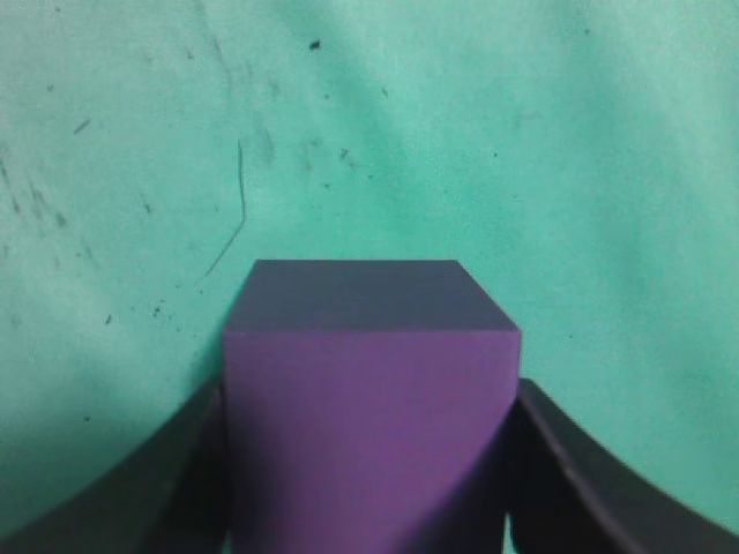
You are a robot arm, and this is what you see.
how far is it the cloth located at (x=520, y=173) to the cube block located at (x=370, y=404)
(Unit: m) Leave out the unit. 0.082
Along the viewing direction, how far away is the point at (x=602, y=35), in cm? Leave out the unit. 14.7
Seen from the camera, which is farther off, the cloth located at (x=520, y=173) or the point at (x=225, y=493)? cloth located at (x=520, y=173)
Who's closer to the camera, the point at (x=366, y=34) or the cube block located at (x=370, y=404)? cube block located at (x=370, y=404)
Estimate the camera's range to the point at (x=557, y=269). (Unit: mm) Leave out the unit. 161
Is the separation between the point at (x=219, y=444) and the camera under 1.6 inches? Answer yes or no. no
